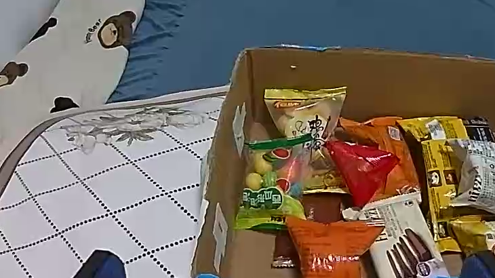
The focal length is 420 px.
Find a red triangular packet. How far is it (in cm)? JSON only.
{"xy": [366, 167], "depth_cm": 36.9}
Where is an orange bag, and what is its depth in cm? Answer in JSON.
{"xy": [332, 249], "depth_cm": 31.6}
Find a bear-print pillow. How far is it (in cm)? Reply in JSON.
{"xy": [71, 52], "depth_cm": 103.2}
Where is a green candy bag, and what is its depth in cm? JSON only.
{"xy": [271, 181], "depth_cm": 36.9}
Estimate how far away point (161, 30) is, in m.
1.166
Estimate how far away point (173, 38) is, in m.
1.137
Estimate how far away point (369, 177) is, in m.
0.370
